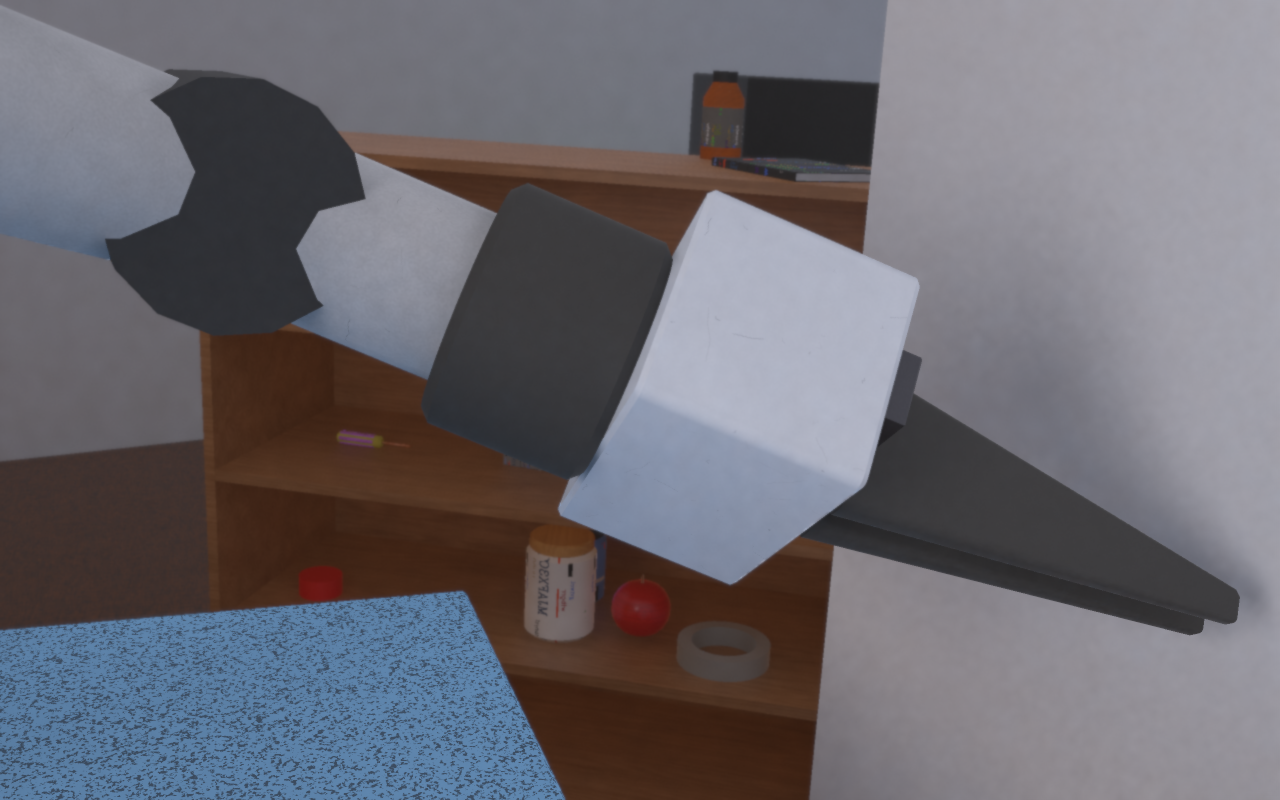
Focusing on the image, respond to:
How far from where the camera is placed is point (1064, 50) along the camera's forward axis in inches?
17.34

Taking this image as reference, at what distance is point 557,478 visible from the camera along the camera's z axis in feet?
4.881

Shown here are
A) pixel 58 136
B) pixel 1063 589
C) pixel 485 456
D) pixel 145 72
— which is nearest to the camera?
pixel 58 136

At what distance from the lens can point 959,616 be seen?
0.516 metres

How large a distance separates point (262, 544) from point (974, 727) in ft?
4.061

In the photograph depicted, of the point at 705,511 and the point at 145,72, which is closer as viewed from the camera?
the point at 145,72

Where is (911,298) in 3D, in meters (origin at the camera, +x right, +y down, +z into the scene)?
(0.066, -0.025, 0.306)

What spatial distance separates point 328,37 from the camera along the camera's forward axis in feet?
11.002

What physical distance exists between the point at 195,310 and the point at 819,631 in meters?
1.332

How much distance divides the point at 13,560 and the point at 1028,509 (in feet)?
8.736

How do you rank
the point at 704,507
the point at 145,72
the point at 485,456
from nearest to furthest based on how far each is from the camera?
the point at 145,72 → the point at 704,507 → the point at 485,456

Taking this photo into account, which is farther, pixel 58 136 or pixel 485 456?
pixel 485 456

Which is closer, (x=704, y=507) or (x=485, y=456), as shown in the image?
(x=704, y=507)

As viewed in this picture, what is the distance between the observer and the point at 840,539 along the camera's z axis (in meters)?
0.343

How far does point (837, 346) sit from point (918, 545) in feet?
0.255

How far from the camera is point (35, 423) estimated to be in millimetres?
3197

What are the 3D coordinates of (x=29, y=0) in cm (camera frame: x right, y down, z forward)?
(-144.0, -94.2, 296.0)

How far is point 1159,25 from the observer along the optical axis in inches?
15.61

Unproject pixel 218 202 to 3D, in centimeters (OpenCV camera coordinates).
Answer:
(-9.9, -4.7, 29.6)

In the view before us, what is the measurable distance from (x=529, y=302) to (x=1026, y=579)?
160 mm

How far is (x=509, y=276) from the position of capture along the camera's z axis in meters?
0.301

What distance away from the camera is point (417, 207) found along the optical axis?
0.314 meters

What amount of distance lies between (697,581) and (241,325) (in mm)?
1415
